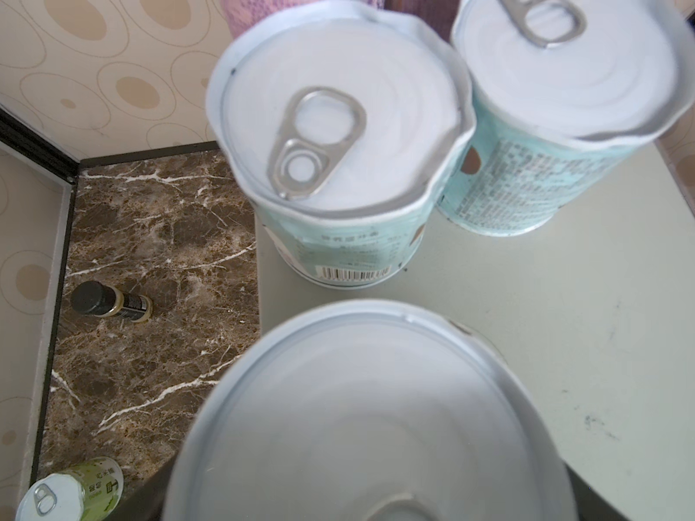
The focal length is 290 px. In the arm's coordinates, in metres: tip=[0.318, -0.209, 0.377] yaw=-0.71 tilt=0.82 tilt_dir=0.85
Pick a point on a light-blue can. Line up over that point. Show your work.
Light-blue can: pixel (333, 144)
Spot straight below the gripper: (359, 420)
Offset right in the image ≈ -0.008 m
Offset up in the image ≈ 0.069 m
Image right, in the arm's axes = (cos(yaw), sin(yaw)) = (cos(-0.71), sin(-0.71)) = (0.758, -0.652)
Image up, in the arm's axes = (-sin(yaw), cos(yaw)) = (0.652, 0.758)
Move = offset right · image right + offset up · image up = -0.008 · (0.758, -0.652) + 0.069 · (0.652, 0.758) = (0.039, 0.058) m
Target = tip + move = (0.318, -0.209) + (0.039, 0.058) = (0.357, -0.151) m
Length of the move = √(0.039² + 0.058²) = 0.070 m
Already lined up (within 0.02 m)? 0.070 ≥ 0.02, so no
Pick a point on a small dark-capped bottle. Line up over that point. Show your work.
Small dark-capped bottle: pixel (107, 303)
Spot straight below the gripper: (359, 420)
Offset right in the image ≈ -0.328 m
Offset up in the image ≈ 0.103 m
Image right, in the arm's axes = (cos(yaw), sin(yaw)) = (cos(-0.71), sin(-0.71)) = (0.758, -0.652)
Image up, in the arm's axes = (-sin(yaw), cos(yaw)) = (0.652, 0.758)
Move = offset right · image right + offset up · image up = -0.328 · (0.758, -0.652) + 0.103 · (0.652, 0.758) = (-0.181, 0.292) m
Target = tip + move = (0.318, -0.209) + (-0.181, 0.292) = (0.137, 0.083) m
Length of the move = √((-0.181)² + 0.292²) = 0.344 m
Already lined up (within 0.02 m)? 0.344 ≥ 0.02, so no
